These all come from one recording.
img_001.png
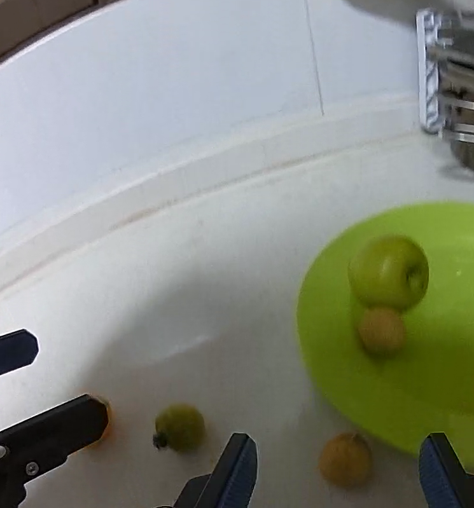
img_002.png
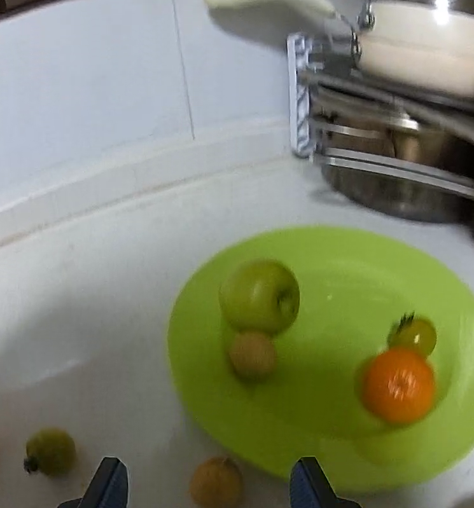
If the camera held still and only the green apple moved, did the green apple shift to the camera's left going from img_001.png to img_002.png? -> yes
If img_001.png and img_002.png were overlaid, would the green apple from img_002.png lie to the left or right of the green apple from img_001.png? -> left
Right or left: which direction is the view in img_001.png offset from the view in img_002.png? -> left
